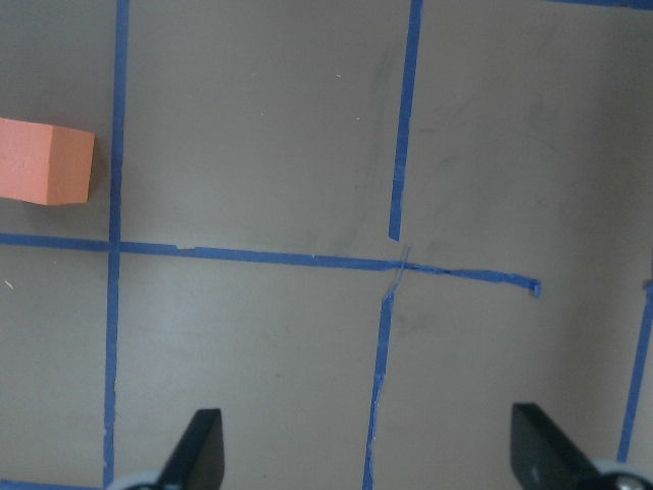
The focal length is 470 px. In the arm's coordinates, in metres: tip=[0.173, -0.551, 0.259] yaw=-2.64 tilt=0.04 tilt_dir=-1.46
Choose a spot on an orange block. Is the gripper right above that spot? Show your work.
Orange block: pixel (46, 158)
Where the gripper would land: (340, 293)
Offset right in the image ≈ -0.215 m
Offset up in the image ≈ 0.114 m
Image right, in the arm's axes = (cos(yaw), sin(yaw)) = (cos(-2.64), sin(-2.64)) = (-0.877, -0.481)
Image up, in the arm's axes = (-sin(yaw), cos(yaw)) = (0.481, -0.877)
Move = offset right · image right + offset up · image up = -0.215 · (-0.877, -0.481) + 0.114 · (0.481, -0.877) = (0.243, 0.003) m
Target = tip + move = (0.173, -0.551) + (0.243, 0.003) = (0.416, -0.548) m
Length of the move = √(0.243² + 0.003²) = 0.243 m
Lined up (within 0.02 m)? 0.243 ≥ 0.02, so no
